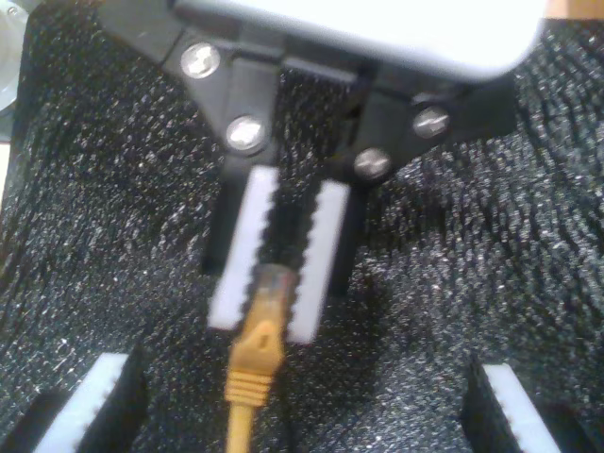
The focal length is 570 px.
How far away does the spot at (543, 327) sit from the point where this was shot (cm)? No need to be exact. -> 39 cm.
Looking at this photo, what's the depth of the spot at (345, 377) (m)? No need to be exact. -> 0.39 m.
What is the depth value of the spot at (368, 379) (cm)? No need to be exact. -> 39 cm.
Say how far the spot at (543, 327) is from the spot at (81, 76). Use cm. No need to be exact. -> 37 cm.
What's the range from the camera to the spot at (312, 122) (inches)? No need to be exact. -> 16 in.
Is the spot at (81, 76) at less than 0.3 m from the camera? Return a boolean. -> False
